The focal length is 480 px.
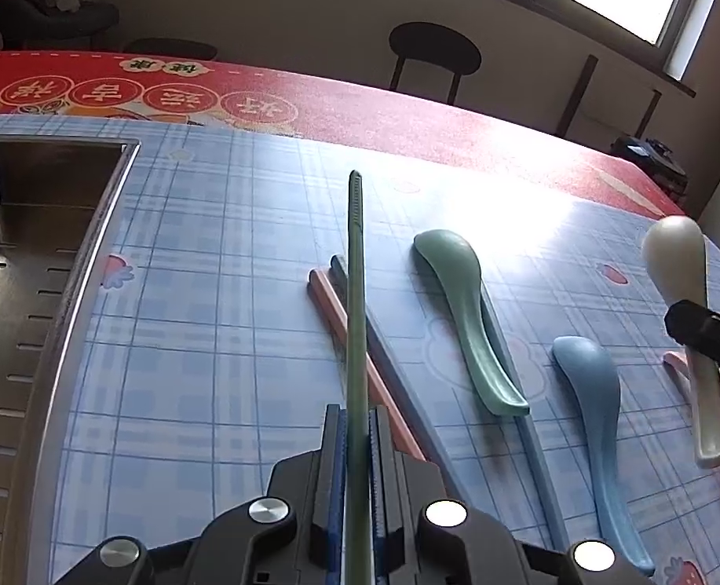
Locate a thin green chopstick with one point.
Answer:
[356,322]

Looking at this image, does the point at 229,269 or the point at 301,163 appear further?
the point at 301,163

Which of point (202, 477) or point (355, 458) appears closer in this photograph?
point (355, 458)

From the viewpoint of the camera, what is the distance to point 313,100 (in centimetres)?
45.7

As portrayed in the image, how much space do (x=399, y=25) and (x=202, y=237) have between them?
1125mm

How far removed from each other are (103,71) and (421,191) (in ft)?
1.124

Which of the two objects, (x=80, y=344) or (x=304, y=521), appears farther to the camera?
(x=80, y=344)

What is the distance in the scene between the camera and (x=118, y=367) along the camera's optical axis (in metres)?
0.167

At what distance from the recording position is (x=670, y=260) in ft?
0.632

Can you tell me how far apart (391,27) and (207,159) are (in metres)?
1.037

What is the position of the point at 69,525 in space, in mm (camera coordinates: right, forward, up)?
(-88, 116, -71)

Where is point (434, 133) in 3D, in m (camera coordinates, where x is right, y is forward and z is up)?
(0.076, 0.472, 0.162)

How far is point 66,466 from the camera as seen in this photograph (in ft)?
0.428

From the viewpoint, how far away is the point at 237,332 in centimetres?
19.8

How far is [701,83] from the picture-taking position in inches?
53.08

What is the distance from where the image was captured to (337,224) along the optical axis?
286mm

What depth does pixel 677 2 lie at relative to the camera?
49.55 inches

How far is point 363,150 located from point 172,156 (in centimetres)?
15.7
